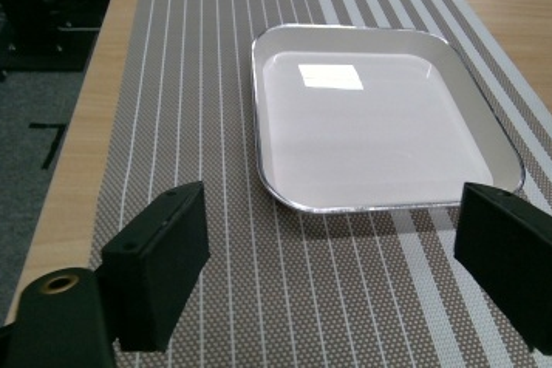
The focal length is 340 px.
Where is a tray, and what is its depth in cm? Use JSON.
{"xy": [376, 113], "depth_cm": 22.6}
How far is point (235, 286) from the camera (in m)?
0.155
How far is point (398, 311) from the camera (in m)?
0.157
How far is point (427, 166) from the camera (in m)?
0.207
